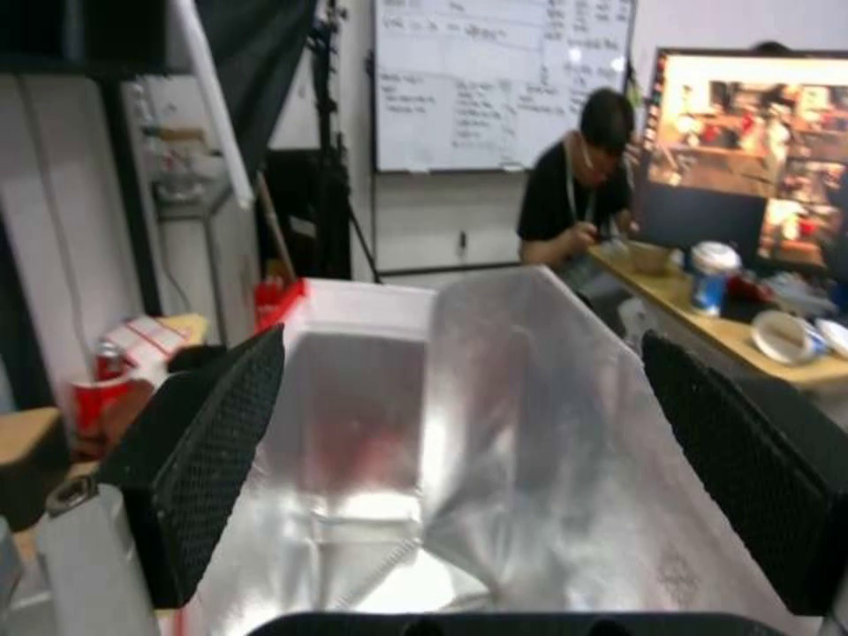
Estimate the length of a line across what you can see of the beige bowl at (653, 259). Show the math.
Physical size: about 14.1 cm
Opposite edges: (630, 255), (667, 263)
Apparent size = sqrt((667 - 630)^2 + (263 - 255)^2) = 38 px
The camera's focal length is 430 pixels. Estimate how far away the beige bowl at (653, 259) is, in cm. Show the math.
Distance = focal length * physical size / apparent size = 430 * 14.1 / 38 = 159.6 cm
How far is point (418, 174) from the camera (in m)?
2.489
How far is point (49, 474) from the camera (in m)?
0.567
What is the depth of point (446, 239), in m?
2.946
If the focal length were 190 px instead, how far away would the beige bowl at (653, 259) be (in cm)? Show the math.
Distance = focal length * physical size / apparent size = 190 * 14.1 / 38 = 70.5 cm
